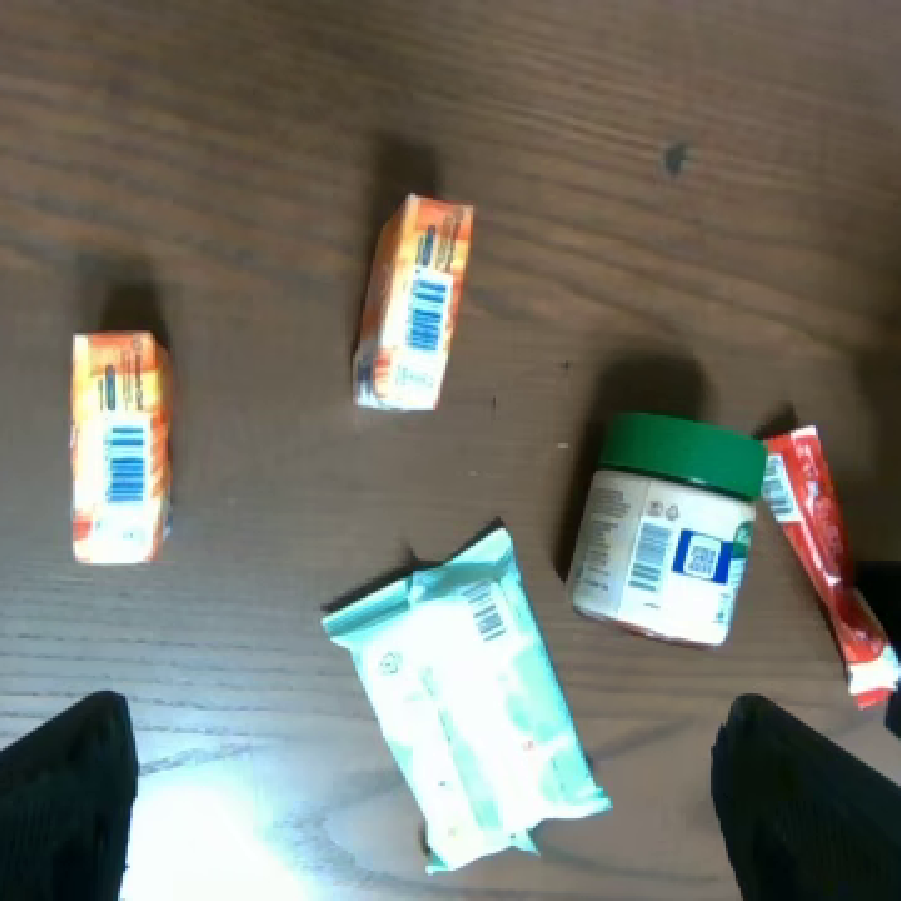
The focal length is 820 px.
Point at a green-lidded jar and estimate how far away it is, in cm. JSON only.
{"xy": [669, 524], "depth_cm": 30.7}
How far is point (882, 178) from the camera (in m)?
0.409
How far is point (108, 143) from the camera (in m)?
0.303
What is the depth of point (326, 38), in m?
0.325
